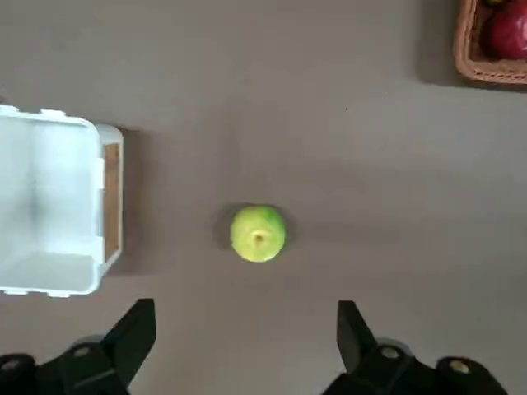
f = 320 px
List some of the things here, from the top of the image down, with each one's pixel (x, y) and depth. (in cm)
brown wicker basket: [471, 61]; 44.6 cm
white plastic bin: [61, 178]; 46.9 cm
green apple: [258, 233]; 44.0 cm

